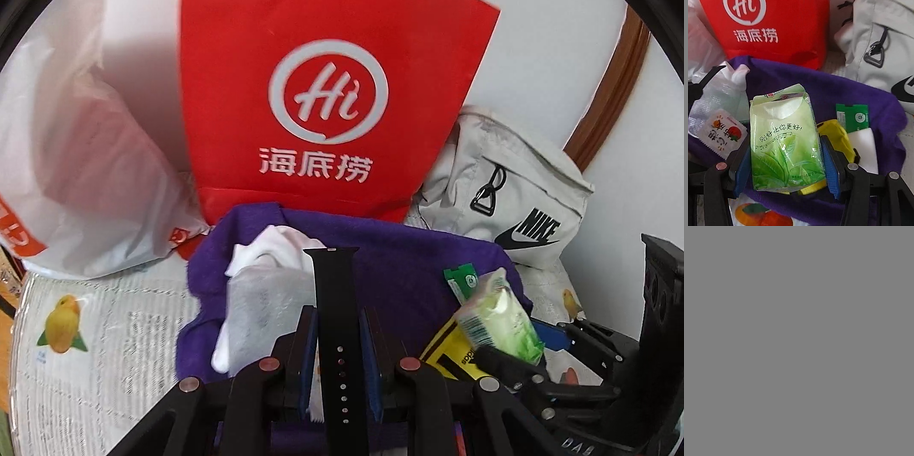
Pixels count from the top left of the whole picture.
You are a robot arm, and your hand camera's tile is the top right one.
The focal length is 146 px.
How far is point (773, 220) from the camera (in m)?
0.15
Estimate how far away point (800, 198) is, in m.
0.14
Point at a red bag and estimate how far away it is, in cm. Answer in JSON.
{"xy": [765, 6], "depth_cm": 18.2}
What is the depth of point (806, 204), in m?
0.14
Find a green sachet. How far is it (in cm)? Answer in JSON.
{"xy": [852, 117], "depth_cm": 21.0}
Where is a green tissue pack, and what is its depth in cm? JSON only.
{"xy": [786, 136], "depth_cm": 10.0}
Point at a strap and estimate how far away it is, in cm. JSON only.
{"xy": [885, 35], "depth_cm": 16.2}
